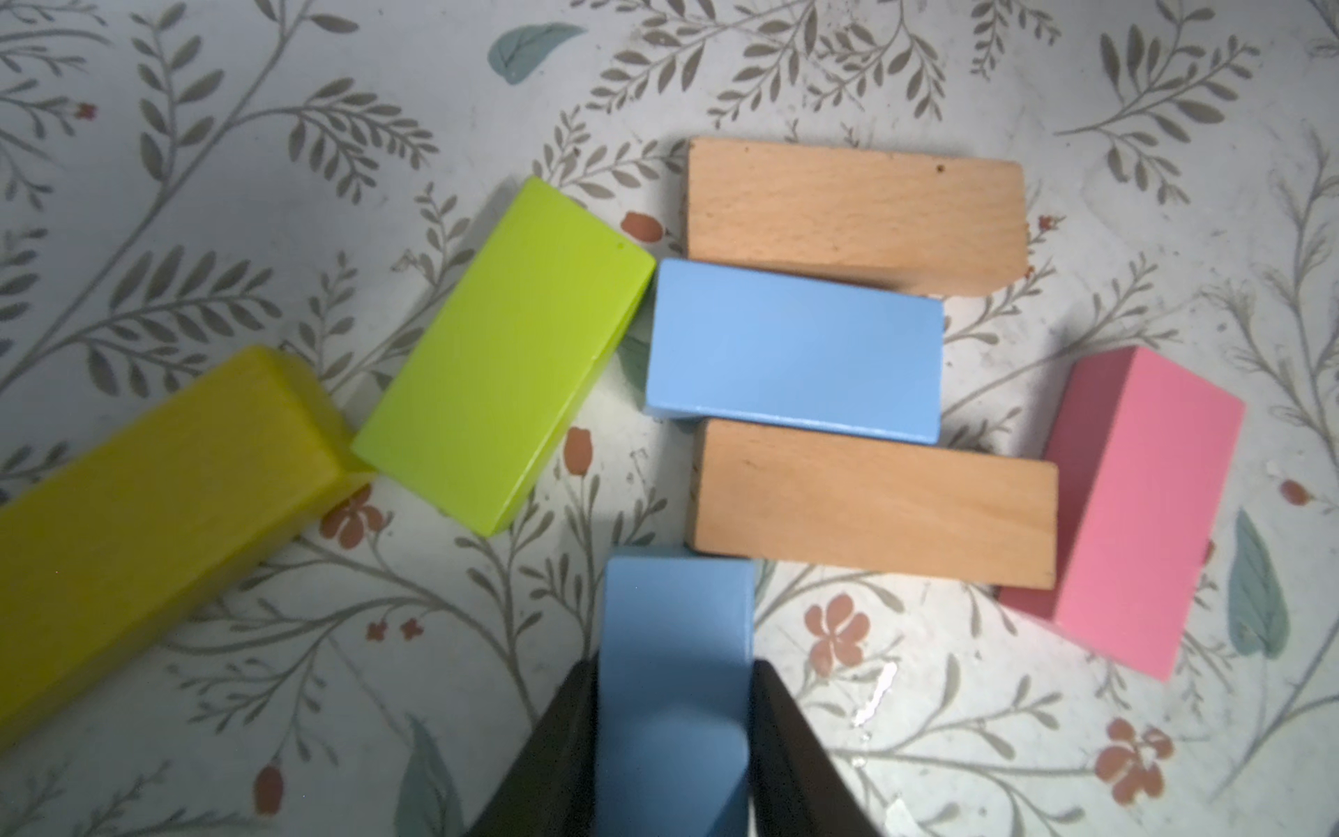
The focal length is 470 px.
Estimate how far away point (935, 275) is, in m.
0.104
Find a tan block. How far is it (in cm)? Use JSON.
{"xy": [872, 499], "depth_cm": 9.4}
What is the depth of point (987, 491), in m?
0.097
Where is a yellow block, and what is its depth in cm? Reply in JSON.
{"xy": [158, 507], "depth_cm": 8.2}
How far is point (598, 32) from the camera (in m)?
0.113
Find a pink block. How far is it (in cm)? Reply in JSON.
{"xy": [1138, 507], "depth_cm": 9.9}
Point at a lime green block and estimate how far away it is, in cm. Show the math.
Position in the image: (508, 355)
Edge pixels: (422, 497), (603, 223)
Apparent size = sqrt((603 - 422)**2 + (497 - 223)**2) = 328 px
True size ~ 6.0 cm
Distance from the camera = focal length * true size / apparent size = 470 * 6.0 / 328 = 8.6 cm
